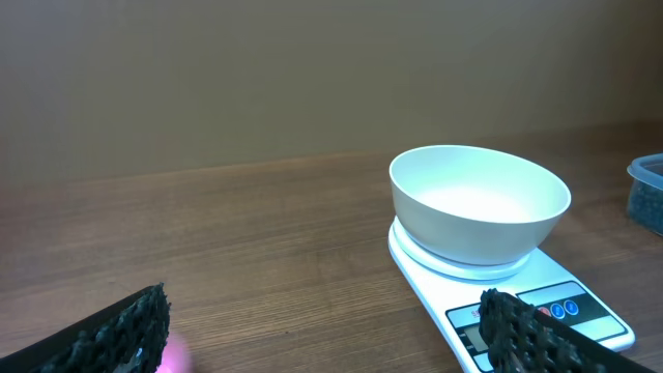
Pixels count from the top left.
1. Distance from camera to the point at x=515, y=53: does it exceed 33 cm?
Yes.
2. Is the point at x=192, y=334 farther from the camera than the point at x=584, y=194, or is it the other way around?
the point at x=584, y=194
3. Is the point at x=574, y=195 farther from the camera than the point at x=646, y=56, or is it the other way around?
The point at x=646, y=56 is the farther one.
